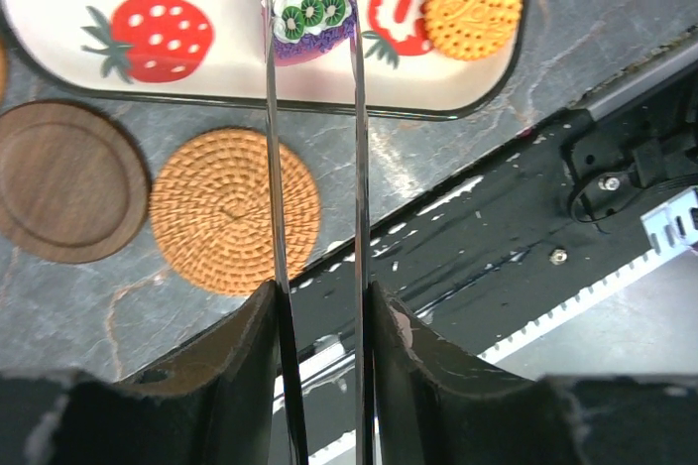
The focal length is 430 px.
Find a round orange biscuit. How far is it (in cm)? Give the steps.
Position in the image: (470, 25)
Edge pixels: (426, 30), (515, 30)
Size in the image = 515 - 426 = 89 px
Physical size ≈ 4.5 cm
Distance from the camera = focal length * physical size / size in the image = 430 * 4.5 / 89 = 21.7 cm
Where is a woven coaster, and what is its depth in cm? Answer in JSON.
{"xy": [210, 202], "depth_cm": 24.5}
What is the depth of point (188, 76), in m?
0.223
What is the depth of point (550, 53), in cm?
25.1
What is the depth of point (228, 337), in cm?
9.6
